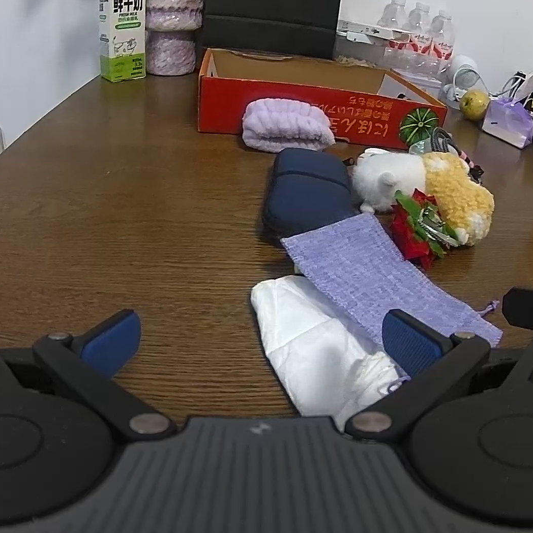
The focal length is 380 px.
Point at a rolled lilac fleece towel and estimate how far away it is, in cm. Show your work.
Location: (284, 126)
Edges: (241, 125), (330, 125)
Size in pixels = 330 - 241 = 89 px
True size ~ 10.1 cm
Distance = focal length * true size / size in pixels = 380 * 10.1 / 89 = 43.1 cm
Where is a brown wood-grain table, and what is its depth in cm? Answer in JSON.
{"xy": [59, 210], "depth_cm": 29.1}
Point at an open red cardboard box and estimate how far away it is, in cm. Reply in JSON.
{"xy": [221, 96], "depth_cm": 42.6}
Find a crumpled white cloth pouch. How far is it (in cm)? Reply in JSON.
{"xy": [308, 347], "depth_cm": 19.4}
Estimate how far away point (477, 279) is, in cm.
27.2
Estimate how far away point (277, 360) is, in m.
0.190
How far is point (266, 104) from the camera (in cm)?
41.5
